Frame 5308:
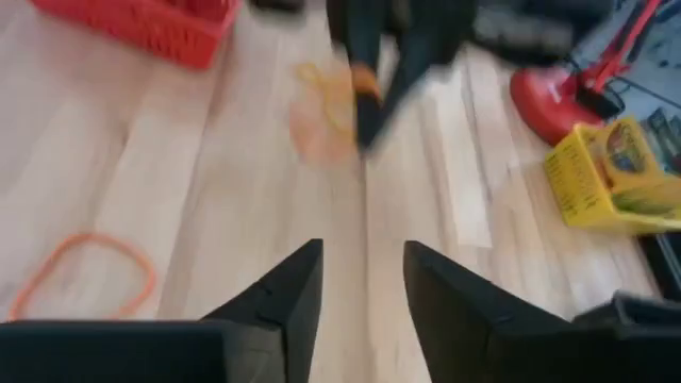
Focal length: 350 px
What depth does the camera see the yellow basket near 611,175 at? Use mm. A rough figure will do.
353
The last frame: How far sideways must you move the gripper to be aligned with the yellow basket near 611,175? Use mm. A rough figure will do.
272 to the right
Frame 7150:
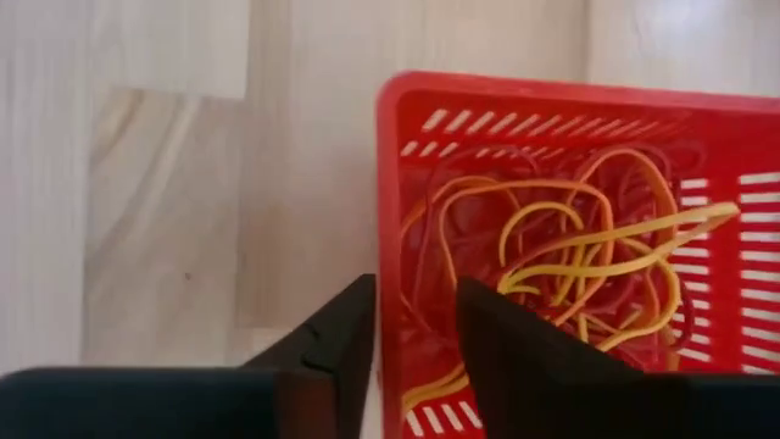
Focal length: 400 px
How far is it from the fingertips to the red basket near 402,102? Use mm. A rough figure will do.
50
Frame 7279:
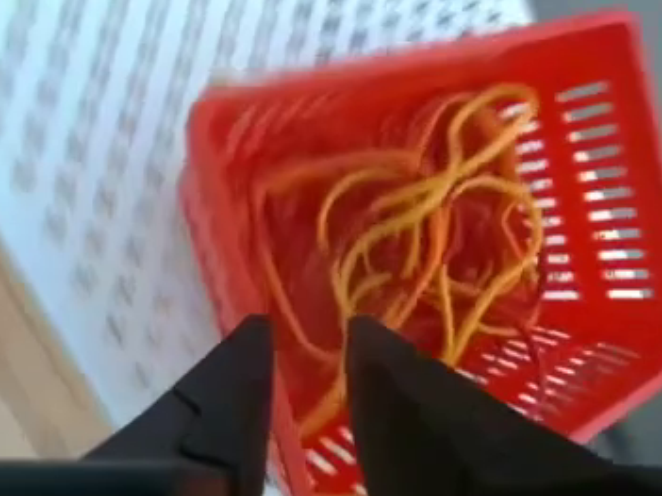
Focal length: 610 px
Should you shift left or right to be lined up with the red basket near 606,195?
right
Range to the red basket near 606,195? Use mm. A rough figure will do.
200
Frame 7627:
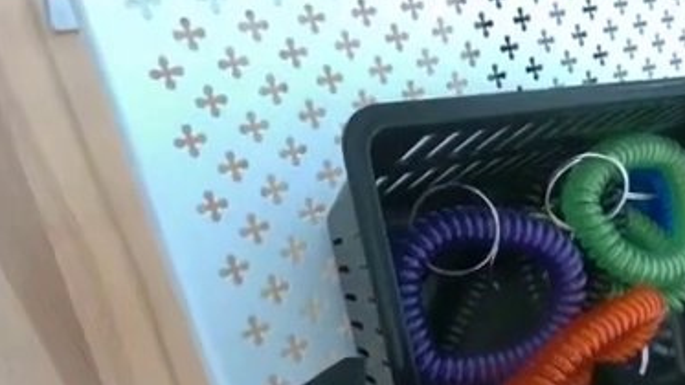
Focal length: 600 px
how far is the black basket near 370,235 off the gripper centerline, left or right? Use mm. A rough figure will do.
22 to the left
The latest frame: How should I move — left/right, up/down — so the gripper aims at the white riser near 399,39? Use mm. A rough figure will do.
20 to the left, 61 up
